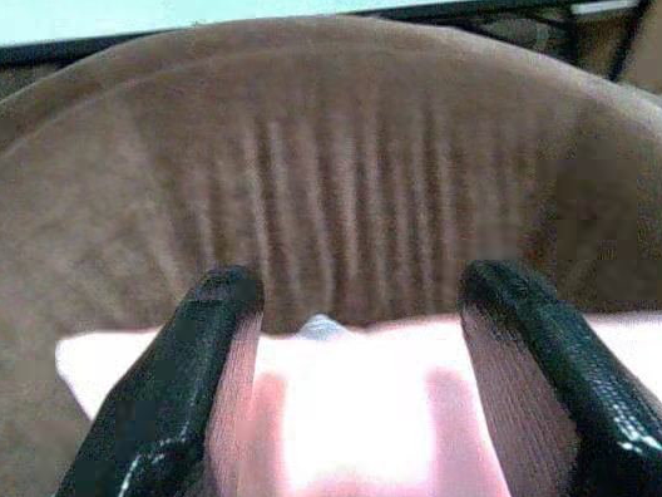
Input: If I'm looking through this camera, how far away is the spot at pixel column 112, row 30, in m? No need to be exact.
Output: That's 0.52 m.
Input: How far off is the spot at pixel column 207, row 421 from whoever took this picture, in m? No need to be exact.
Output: It's about 0.06 m away.
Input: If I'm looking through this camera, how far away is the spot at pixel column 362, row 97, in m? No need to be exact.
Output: Maybe 0.53 m.
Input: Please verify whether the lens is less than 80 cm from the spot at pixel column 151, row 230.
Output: yes
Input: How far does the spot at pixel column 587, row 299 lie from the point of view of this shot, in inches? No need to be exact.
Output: It's roughly 21 in from the lens.
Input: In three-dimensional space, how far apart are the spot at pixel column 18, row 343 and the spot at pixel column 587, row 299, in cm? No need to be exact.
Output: Roughly 52 cm.
